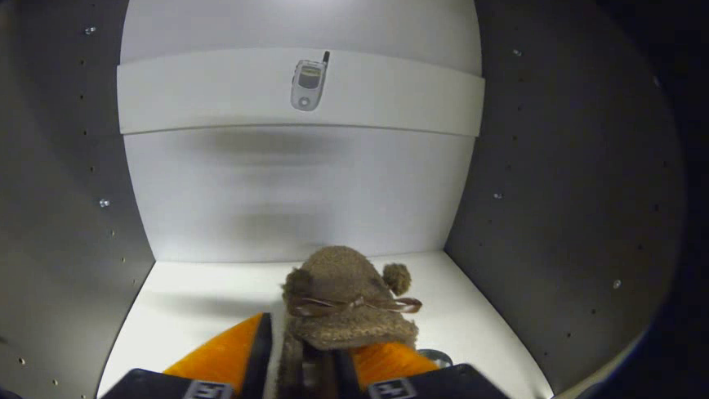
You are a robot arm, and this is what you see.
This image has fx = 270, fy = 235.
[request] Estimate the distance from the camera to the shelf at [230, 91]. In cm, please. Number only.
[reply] 17.7
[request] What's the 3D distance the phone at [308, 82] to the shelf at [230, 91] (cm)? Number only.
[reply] 6.2
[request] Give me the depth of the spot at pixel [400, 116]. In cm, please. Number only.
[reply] 22.8
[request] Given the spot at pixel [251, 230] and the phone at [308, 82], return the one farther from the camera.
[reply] spot at pixel [251, 230]
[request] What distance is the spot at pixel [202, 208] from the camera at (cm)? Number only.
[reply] 21.2
